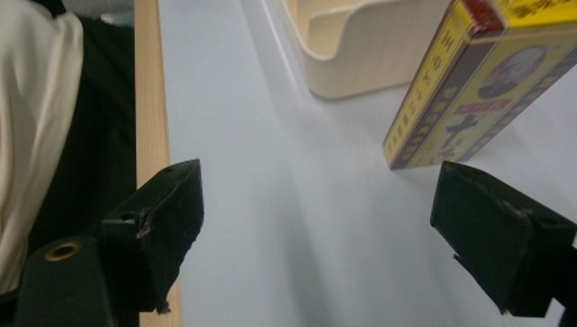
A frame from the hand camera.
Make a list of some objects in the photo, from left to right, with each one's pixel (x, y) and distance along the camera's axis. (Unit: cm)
- white plastic bin: [344, 48], 18.8 cm
- yellow box: [486, 61], 12.3 cm

